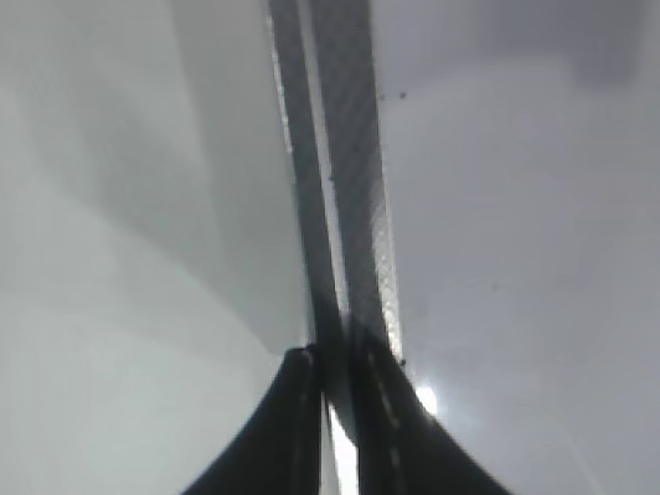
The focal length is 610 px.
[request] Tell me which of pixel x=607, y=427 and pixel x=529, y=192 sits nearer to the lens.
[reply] Pixel x=529, y=192.
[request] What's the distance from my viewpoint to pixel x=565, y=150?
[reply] 130mm.
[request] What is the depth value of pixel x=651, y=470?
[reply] 178mm.
